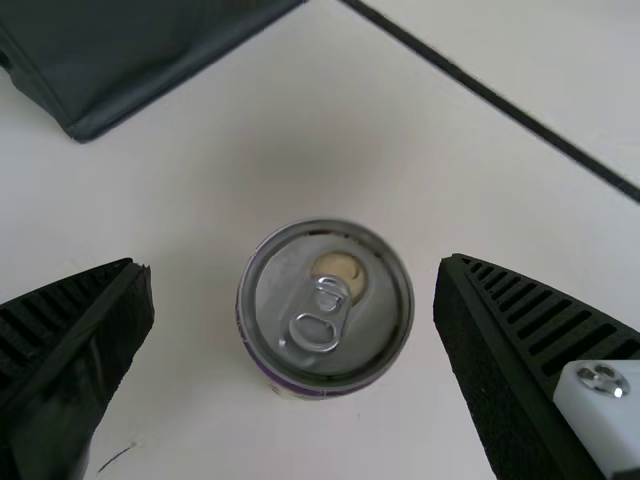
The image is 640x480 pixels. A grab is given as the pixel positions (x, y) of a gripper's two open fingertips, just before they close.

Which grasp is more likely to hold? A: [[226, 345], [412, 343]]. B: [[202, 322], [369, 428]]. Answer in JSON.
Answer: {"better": "A", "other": "slips"}

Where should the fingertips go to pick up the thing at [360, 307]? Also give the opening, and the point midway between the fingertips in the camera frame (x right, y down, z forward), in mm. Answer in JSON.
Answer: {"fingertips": [[242, 264], [401, 360]], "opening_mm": 90, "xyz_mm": [0, 38, 190]}

